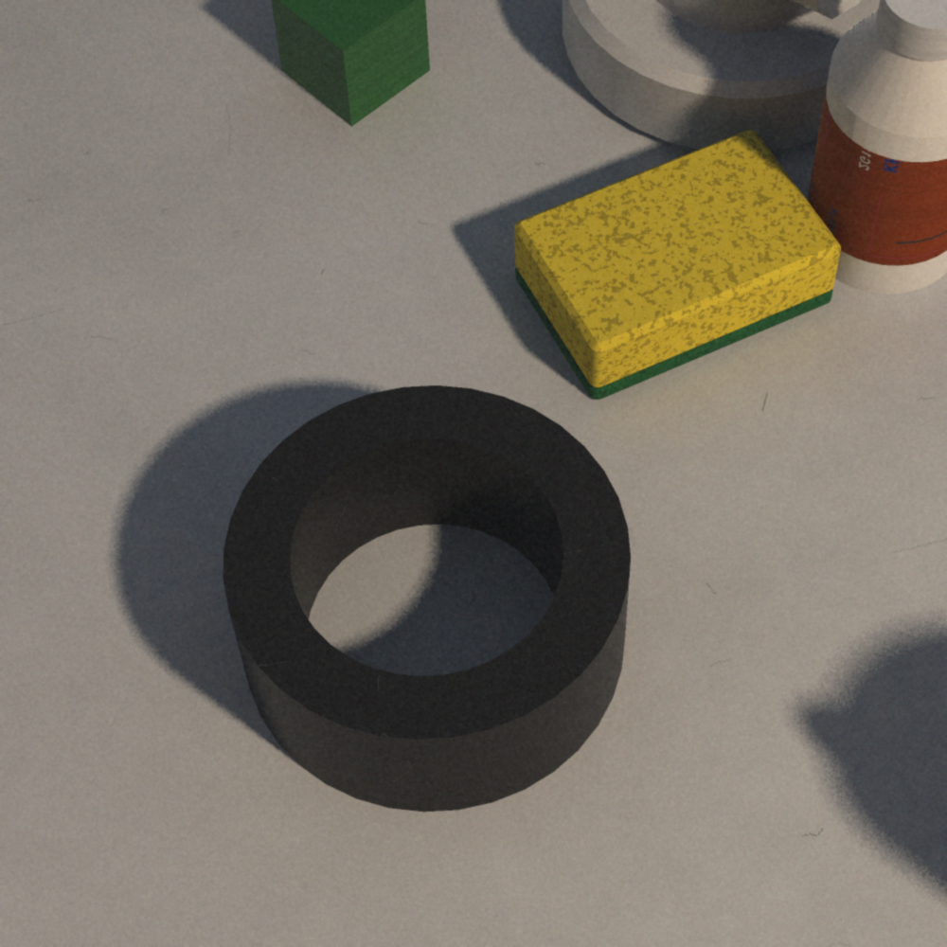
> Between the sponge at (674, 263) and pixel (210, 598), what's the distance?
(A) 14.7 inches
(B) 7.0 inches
B
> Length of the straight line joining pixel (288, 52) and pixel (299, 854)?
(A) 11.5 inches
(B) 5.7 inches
A
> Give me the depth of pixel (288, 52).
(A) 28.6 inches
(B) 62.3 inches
A
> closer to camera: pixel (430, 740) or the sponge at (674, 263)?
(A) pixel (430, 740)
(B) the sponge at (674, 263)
A
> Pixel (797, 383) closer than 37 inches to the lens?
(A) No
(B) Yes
B
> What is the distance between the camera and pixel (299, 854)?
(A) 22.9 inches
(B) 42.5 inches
A
